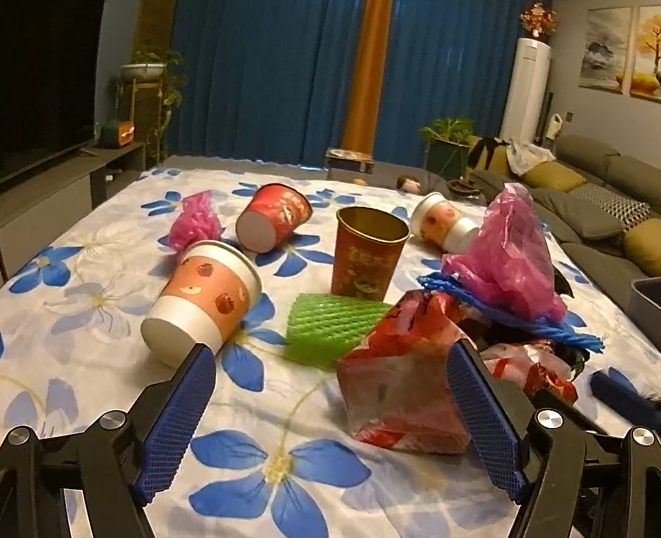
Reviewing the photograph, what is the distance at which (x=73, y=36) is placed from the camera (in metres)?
1.160

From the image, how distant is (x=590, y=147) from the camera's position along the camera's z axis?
217.5cm

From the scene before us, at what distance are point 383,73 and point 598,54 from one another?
2037 millimetres

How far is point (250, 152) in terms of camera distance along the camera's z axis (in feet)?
10.699

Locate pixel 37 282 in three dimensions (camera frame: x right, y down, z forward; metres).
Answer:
(-0.307, 0.017, 0.288)

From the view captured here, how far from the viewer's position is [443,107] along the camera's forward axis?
3.104m

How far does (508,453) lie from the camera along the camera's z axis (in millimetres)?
70

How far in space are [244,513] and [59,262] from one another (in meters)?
0.337

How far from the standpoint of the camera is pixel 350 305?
0.297 metres

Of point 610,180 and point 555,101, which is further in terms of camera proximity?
point 555,101

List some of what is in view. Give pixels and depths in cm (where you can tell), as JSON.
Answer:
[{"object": "small pink wad", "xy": [196, 221], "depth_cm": 35.1}, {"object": "green net", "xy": [336, 327]}, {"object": "flowered cloth", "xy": [57, 352], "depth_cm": 22.3}, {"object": "red cup", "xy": [273, 221], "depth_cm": 39.8}, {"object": "orange cup", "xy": [205, 298], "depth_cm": 23.9}, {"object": "gold cup", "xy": [369, 254], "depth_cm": 30.4}]

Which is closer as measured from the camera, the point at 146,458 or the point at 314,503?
the point at 146,458

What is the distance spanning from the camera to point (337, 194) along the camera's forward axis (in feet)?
2.118

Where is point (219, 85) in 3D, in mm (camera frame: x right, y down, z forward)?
(-1033, -1682, 2936)

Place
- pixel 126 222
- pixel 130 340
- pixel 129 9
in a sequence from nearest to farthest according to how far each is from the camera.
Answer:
pixel 130 340
pixel 126 222
pixel 129 9

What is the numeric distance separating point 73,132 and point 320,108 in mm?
2216

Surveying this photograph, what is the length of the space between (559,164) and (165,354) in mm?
2929

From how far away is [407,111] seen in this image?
313.0cm
